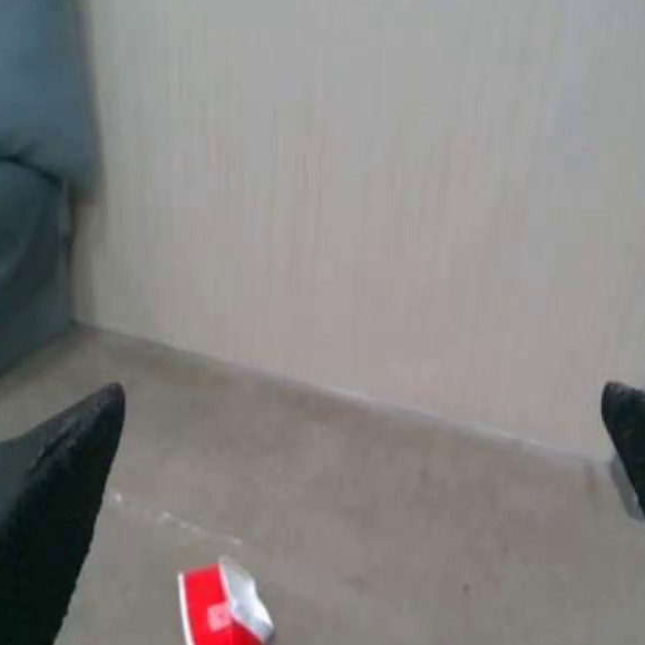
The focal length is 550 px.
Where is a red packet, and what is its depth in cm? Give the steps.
Position in the image: (223, 628)
Edges: (185, 641), (271, 619)
Size in the image = sqrt((271 - 185)**2 + (641 - 619)**2) = 89 px
True size ~ 10.3 cm
Distance from the camera = focal length * true size / size in the image = 550 * 10.3 / 89 = 63.7 cm
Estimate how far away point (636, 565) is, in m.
0.86
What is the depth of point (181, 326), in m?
1.24
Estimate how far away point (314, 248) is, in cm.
108.7
